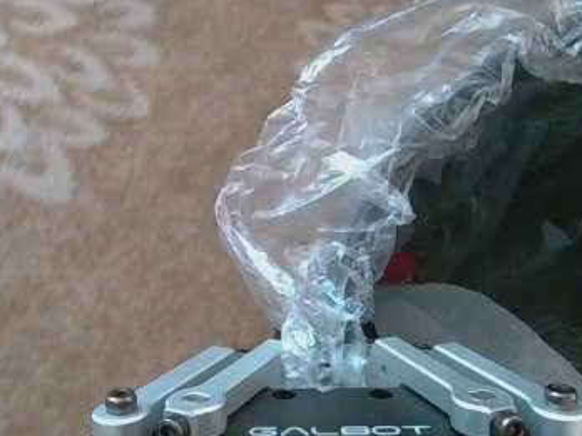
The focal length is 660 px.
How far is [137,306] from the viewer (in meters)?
0.445

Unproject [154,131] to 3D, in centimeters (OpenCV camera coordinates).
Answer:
(-10.7, -6.9, 51.4)

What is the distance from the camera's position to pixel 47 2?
534 mm

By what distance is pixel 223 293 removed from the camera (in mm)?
473

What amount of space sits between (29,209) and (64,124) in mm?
76

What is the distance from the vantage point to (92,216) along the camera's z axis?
18.22 inches

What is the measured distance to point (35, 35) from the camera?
51.5 cm

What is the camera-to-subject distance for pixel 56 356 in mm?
412

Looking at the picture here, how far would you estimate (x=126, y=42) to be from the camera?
545 millimetres

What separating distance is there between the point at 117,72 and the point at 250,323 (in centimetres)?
23.0

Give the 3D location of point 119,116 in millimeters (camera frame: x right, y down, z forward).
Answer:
(-134, -80, 509)

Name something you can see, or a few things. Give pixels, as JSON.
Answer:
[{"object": "clear liner", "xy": [415, 131]}]

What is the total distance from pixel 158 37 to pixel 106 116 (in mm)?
99

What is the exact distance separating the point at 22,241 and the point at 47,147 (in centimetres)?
7.7

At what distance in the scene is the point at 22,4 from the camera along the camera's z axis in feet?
1.722
